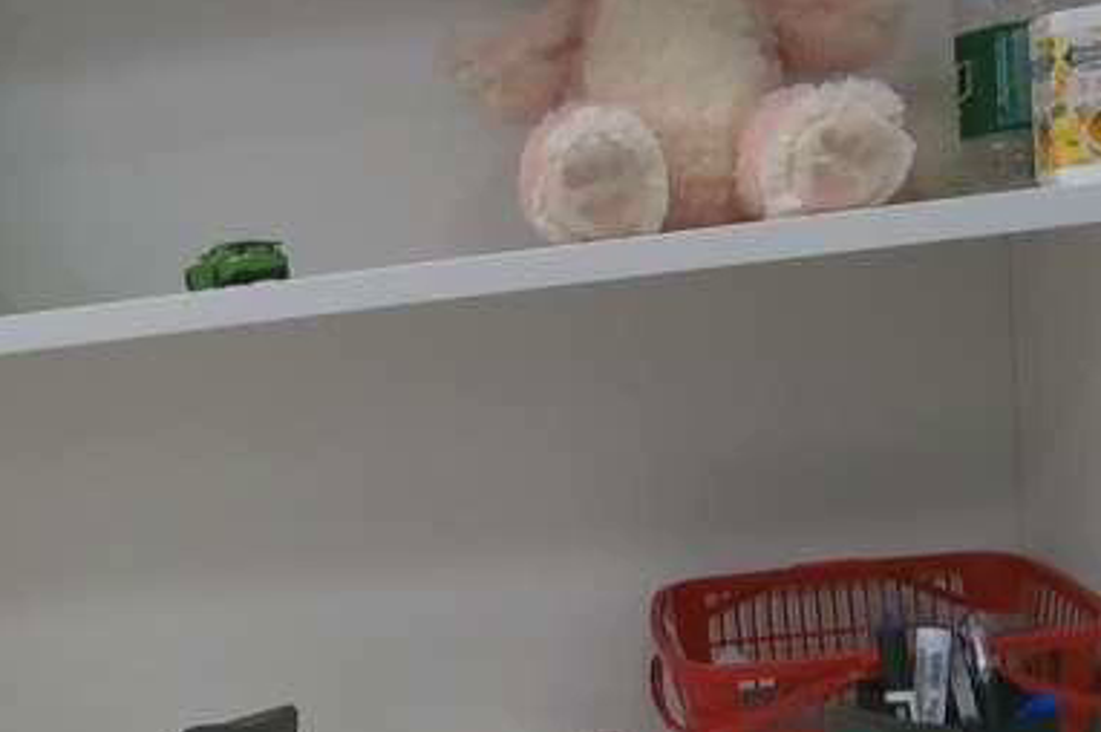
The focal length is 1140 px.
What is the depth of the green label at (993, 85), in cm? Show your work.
True size: about 5.2 cm
Endpoints: (990, 30), (996, 134)
Size in pixels = sqrt((996 - 990)^2 + (134 - 30)^2) = 104 px
Depth = focal length * true size / size in pixels = 1140 * 5.2 / 104 = 57.0 cm
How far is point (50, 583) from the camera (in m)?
0.832
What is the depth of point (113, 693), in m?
0.843
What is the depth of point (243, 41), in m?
0.749
